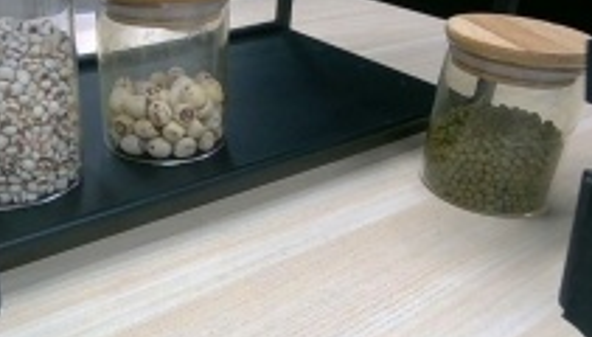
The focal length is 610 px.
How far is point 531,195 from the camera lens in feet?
1.009

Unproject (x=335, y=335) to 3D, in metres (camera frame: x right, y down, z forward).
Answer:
(0.013, 0.060, 0.222)

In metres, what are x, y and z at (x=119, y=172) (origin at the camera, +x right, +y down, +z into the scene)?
(-0.089, 0.002, 0.298)

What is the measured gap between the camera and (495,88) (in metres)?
0.284

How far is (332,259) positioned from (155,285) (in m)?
0.076

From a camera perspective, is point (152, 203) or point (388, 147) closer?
point (152, 203)

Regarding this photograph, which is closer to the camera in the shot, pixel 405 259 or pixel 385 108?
pixel 405 259

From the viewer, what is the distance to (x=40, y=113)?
9.51 inches

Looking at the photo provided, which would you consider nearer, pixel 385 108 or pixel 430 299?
pixel 430 299

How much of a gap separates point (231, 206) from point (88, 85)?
161 mm

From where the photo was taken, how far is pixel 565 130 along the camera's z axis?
0.974 feet

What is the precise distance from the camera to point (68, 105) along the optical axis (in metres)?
0.255

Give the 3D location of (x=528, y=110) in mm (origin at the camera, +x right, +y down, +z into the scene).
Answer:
(103, -26, 284)

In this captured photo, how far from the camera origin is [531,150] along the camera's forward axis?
0.294 meters

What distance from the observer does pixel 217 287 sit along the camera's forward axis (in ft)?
0.785

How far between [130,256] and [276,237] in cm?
6.6

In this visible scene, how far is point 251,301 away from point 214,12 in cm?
14.1

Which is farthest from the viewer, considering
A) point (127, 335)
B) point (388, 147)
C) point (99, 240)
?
point (388, 147)

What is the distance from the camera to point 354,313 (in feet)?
0.772

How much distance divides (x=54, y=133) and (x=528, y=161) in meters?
0.216

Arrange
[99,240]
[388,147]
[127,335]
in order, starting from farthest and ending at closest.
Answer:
1. [388,147]
2. [99,240]
3. [127,335]

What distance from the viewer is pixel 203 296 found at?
0.234m

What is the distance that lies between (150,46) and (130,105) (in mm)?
33
